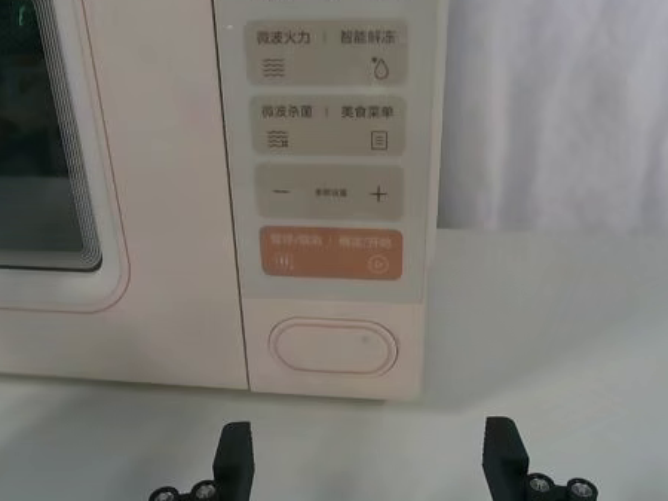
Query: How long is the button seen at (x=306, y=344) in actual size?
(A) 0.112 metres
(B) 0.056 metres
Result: (B)
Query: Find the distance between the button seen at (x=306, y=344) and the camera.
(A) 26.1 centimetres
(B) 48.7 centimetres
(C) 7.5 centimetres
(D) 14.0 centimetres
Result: (A)
